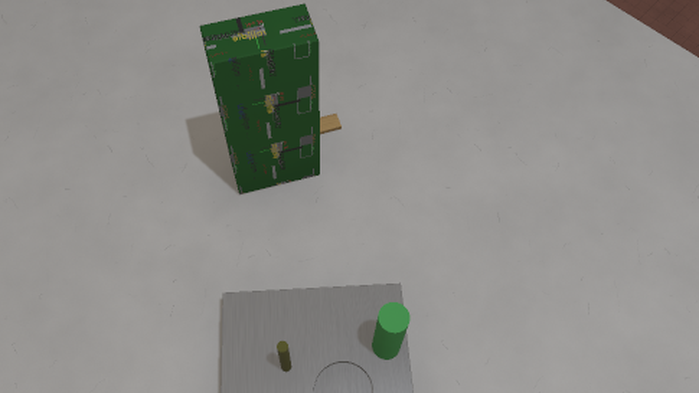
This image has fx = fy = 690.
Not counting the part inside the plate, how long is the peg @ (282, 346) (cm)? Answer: 5cm
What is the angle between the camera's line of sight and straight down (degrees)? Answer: 28°
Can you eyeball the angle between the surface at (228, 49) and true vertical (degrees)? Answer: 90°
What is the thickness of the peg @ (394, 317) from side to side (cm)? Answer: 2cm
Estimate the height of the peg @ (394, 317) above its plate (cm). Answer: 6cm
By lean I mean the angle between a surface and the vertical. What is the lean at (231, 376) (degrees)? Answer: 90°
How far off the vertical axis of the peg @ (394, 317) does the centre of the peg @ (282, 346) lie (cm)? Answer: 6cm
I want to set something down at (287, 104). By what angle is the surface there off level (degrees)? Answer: 90°
